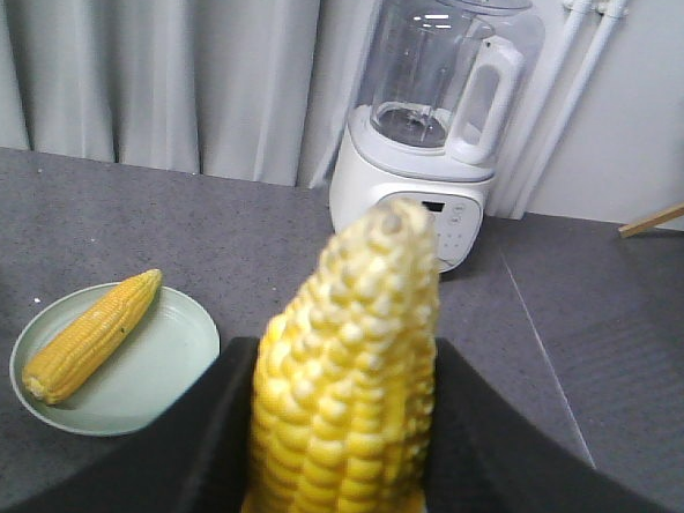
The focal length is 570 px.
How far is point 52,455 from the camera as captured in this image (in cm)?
50.7

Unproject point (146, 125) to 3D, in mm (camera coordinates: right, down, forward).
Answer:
(-297, -200, 869)

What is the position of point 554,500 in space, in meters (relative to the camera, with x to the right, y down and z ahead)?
(0.025, 0.029, 0.069)

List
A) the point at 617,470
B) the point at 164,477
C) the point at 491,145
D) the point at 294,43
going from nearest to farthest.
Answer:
the point at 164,477, the point at 617,470, the point at 491,145, the point at 294,43

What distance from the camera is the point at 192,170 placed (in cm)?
89.4

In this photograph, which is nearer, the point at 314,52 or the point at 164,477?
the point at 164,477

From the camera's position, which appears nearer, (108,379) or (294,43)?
(108,379)

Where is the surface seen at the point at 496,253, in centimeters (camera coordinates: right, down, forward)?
(23.5, -0.4, 87.4)

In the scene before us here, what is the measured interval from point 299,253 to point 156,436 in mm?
706

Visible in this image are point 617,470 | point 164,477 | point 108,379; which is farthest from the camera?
point 617,470

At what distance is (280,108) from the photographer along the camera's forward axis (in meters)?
0.828

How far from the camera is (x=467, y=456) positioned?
8.3cm

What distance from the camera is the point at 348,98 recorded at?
0.819 m

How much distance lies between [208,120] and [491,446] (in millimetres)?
836

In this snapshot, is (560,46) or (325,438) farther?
(560,46)

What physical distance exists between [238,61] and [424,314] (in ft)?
2.572

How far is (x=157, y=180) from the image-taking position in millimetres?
864

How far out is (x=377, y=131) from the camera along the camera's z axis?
74.1 cm

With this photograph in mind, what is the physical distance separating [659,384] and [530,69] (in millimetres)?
442

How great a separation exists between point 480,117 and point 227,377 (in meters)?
0.659

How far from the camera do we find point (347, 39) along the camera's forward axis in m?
0.786

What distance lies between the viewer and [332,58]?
805mm

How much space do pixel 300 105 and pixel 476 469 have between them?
0.795 metres
